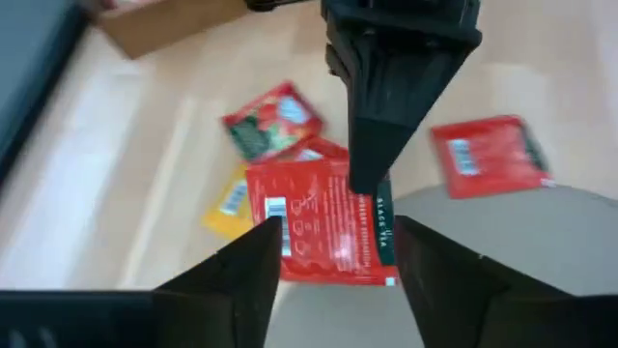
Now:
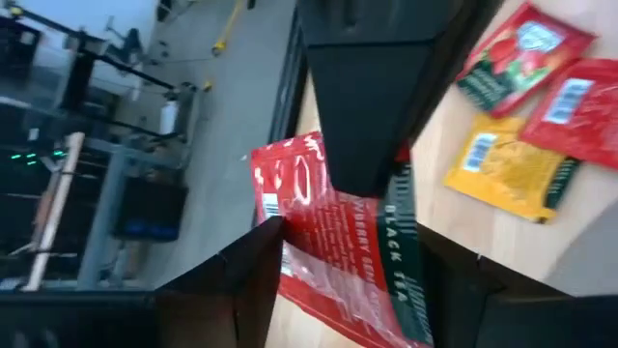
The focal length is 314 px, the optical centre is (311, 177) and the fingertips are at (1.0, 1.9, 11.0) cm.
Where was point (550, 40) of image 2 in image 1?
[300, 115]
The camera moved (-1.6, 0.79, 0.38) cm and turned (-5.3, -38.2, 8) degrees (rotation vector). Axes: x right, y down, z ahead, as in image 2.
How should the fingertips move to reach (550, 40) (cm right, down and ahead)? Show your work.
In image 1: (300, 115)
Lens distortion: small, but the shift is too small to rely on once the turn is undone
Estimated depth ≈ 21.8 cm
Right of the camera ≈ 16.8 cm
Down from the camera ≈ -9.6 cm
From the fingertips = (right, down, depth) − fingertips = (16.8, -9.6, 21.8) − (1.0, 1.9, 11.0) = (15.8, -11.5, 10.8) cm
Between the fingers? no
